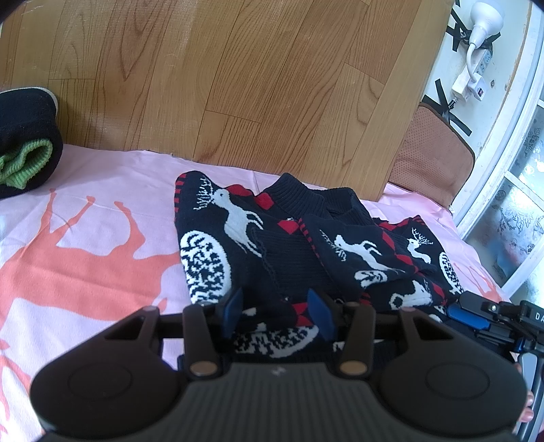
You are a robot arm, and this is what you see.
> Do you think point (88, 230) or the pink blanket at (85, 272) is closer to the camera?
the pink blanket at (85, 272)
